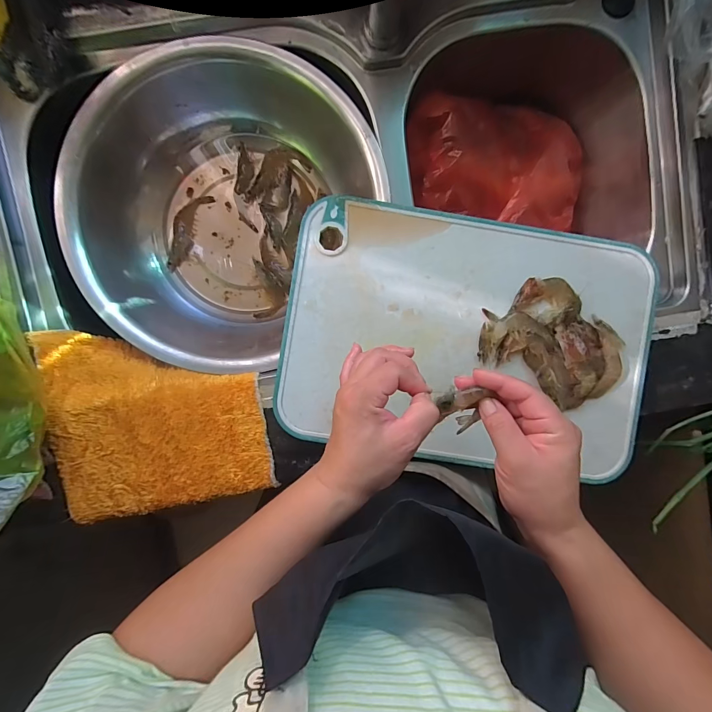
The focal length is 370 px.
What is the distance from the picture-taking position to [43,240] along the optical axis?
409 millimetres

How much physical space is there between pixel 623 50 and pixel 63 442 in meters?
0.770

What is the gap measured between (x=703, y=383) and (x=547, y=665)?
41.4cm

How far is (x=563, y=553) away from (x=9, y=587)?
0.885m

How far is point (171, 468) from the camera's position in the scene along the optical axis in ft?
1.341

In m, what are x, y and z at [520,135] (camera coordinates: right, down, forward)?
(0.233, -0.312, 0.518)

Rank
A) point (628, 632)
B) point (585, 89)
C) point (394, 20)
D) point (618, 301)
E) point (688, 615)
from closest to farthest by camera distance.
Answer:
point (628, 632) → point (394, 20) → point (618, 301) → point (585, 89) → point (688, 615)

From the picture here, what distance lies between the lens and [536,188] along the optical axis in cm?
49.4

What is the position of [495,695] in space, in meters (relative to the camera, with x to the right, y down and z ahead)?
(0.065, 0.159, 0.171)

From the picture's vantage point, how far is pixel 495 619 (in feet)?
0.554

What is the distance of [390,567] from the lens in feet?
0.937

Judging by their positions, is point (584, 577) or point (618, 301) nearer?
point (584, 577)

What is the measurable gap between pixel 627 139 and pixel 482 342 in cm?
31.9

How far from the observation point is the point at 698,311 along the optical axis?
425 millimetres

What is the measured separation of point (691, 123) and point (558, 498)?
44.3 centimetres

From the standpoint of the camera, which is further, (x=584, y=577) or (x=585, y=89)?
(x=585, y=89)

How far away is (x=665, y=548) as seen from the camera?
57.8cm

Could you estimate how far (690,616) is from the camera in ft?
1.821

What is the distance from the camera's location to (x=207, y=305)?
1.643ft

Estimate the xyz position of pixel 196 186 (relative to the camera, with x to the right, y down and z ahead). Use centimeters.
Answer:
(-21.6, -22.9, 49.5)

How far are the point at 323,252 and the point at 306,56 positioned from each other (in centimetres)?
21.6

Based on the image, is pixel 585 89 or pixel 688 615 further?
pixel 688 615

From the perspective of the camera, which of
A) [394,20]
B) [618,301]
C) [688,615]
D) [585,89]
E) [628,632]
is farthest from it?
[688,615]
